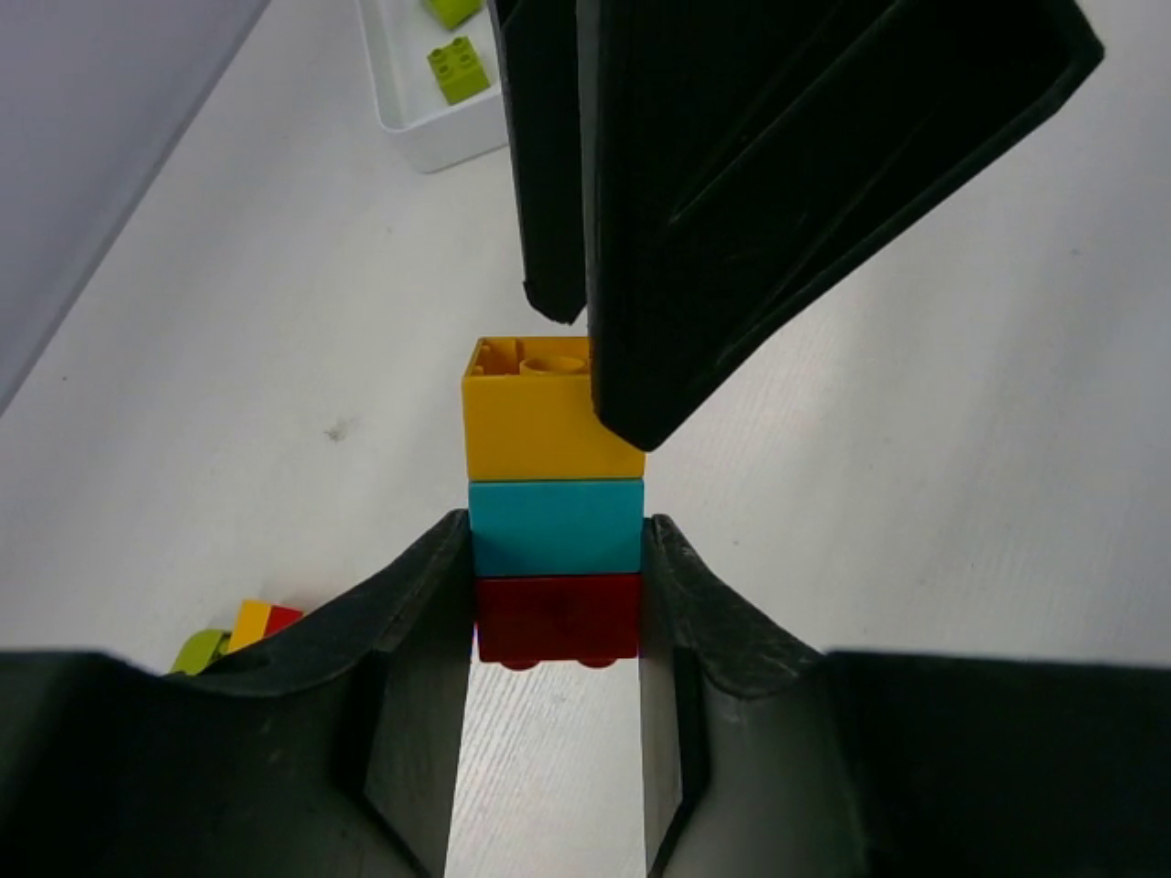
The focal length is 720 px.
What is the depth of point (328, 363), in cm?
45.2
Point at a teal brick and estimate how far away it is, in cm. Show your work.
Position in the image: (535, 529)
Edge pixels: (473, 529), (641, 526)
Size in the image = √((641 - 473)² + (529 - 526)²) = 168 px
Actual size ≈ 3.0 cm
Depth = focal length · actual size / size in the image = 720 · 3.0 / 168 = 12.9 cm
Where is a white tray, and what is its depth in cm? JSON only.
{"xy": [436, 136], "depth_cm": 44.8}
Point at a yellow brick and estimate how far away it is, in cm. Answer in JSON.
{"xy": [535, 428], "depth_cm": 12.2}
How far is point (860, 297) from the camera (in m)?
0.39
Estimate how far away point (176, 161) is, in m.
0.54
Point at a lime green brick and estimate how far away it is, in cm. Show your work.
Position in the image: (461, 77)
Edge pixels: (438, 80), (478, 60)
Size in the image = √((478 - 438)² + (80 - 60)²) = 45 px
Actual size ≈ 2.9 cm
Depth = focal length · actual size / size in the image = 720 · 2.9 / 45 = 46.4 cm
